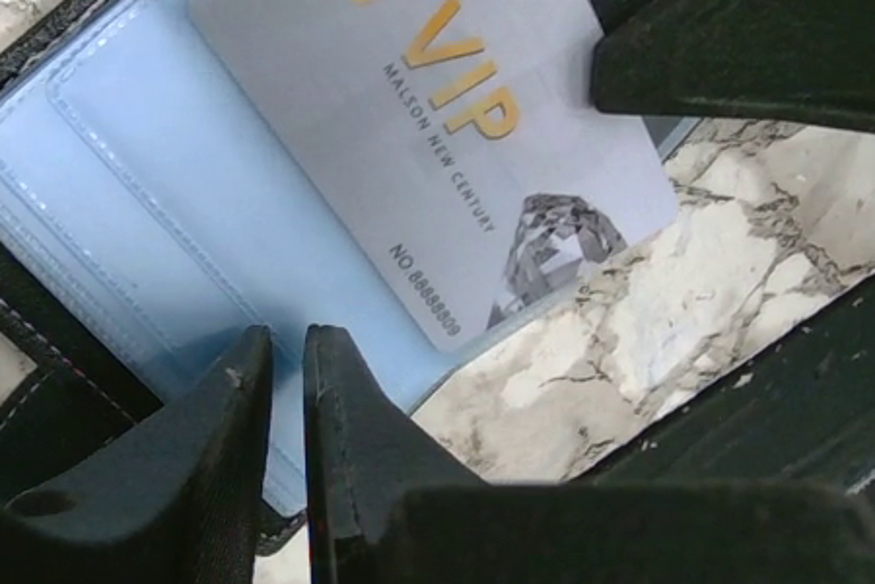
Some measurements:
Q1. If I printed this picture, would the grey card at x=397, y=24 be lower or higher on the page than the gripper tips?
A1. higher

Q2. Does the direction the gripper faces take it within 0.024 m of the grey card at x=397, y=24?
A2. nope

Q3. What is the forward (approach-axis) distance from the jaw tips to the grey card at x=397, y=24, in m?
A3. 0.032 m

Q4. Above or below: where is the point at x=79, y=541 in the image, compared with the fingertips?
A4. below

